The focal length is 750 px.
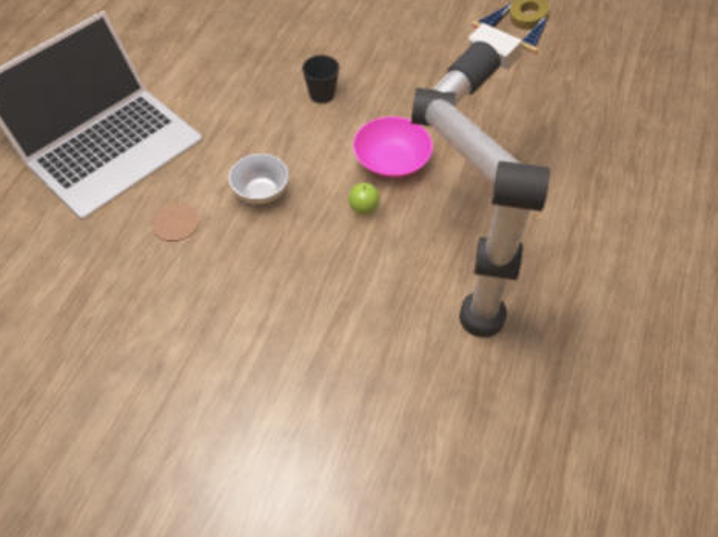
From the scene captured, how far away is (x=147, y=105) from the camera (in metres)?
1.590

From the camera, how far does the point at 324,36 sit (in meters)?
1.737

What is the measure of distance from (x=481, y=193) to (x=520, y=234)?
0.425m

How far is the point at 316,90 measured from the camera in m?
1.569

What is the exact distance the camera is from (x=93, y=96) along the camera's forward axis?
1545 mm

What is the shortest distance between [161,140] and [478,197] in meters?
0.662

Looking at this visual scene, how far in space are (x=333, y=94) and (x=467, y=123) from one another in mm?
571

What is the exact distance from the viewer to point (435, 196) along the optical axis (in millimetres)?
1467

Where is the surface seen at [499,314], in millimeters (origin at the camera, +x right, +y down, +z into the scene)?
(240, 78, 1277)

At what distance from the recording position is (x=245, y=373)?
4.108ft

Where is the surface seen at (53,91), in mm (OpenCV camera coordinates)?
(-622, -361, 1491)

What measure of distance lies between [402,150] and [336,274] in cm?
33.2

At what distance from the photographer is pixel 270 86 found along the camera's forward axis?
164.1 centimetres

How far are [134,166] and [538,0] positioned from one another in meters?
0.832

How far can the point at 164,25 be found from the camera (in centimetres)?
176.0

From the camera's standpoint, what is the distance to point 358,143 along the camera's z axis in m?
1.502

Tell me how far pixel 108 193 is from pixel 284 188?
35.2 centimetres

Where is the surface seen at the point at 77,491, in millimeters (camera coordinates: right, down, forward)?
(-431, 342, 1140)
